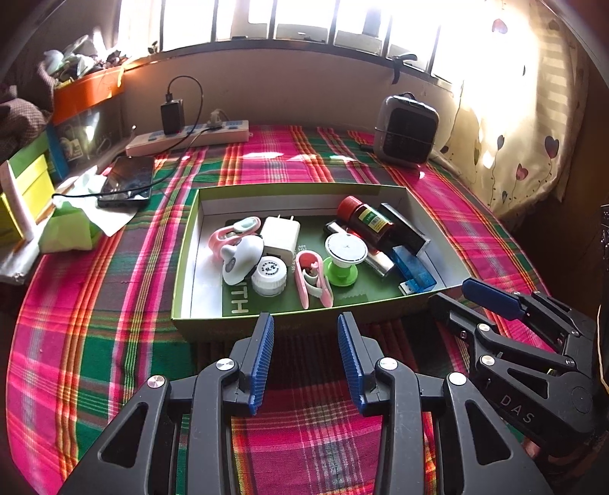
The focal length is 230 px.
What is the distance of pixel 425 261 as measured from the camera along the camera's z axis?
0.741ft

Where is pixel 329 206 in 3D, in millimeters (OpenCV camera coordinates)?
(29, -58, 255)

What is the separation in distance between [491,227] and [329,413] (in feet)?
1.290

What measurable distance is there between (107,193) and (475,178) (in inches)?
30.49

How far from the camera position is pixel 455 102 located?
43.3cm

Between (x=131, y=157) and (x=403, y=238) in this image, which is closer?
(x=403, y=238)

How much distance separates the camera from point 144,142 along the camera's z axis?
0.332m

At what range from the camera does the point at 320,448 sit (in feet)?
0.359

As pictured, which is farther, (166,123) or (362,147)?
(362,147)

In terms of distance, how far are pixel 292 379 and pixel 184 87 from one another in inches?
24.41

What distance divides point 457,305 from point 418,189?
28.7 centimetres

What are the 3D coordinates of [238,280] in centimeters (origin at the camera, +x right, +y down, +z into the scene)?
(-4.8, 1.6, 16.6)

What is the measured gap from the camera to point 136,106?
0.391m

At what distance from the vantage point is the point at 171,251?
0.199 metres

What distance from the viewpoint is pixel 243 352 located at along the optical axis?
0.282 ft

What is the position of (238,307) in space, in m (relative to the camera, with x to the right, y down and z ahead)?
(-0.049, 0.036, 0.168)

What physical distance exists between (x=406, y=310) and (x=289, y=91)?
20.95 inches

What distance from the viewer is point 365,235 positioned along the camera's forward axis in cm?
21.9

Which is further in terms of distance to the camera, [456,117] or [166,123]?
[456,117]

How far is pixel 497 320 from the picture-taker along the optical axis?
183 millimetres

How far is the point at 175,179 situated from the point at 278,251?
0.216 m

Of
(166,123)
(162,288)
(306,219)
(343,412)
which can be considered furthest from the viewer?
(166,123)

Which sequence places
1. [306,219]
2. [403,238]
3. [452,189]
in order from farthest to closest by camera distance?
[452,189] → [306,219] → [403,238]
